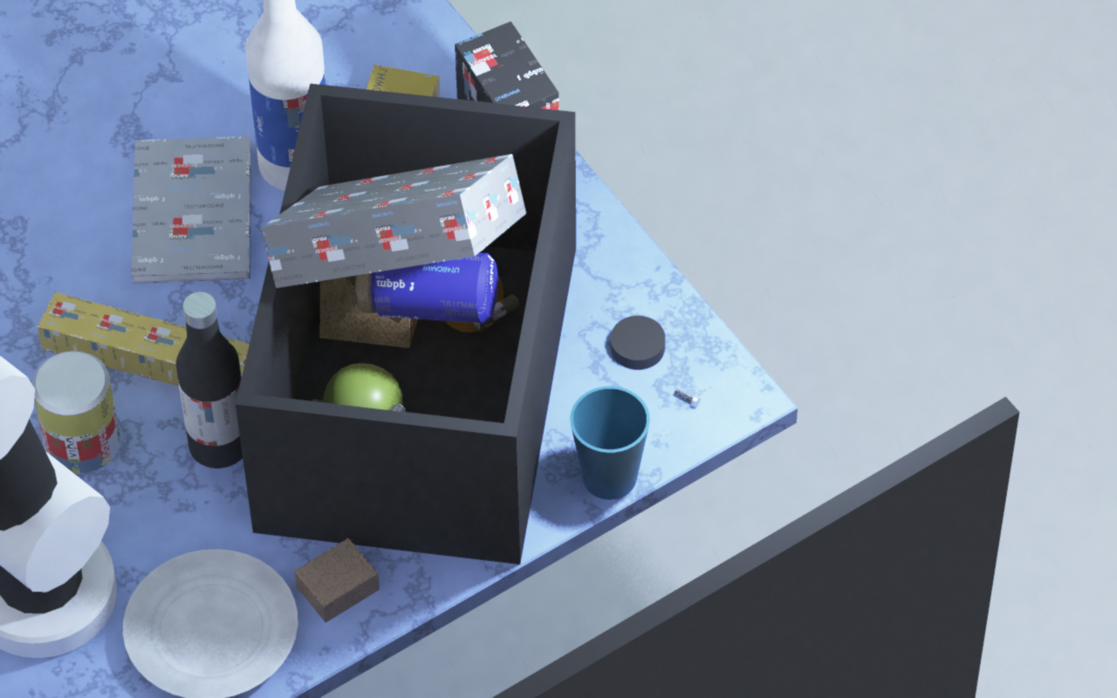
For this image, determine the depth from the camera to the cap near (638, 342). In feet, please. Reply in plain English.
It's about 12.7 feet away.
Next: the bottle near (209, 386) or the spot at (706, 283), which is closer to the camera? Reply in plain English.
It looks like the bottle near (209, 386) is nearer.
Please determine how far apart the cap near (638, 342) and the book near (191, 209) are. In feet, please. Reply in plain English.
Around 1.6 feet.
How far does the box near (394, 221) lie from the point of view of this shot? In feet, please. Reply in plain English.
Estimated at 11.8 feet.
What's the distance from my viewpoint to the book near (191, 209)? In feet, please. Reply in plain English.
I'd say 13.1 feet.
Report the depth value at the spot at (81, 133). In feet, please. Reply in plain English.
The depth is 13.3 feet.
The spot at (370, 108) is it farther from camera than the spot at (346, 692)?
no
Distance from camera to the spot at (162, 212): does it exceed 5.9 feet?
yes
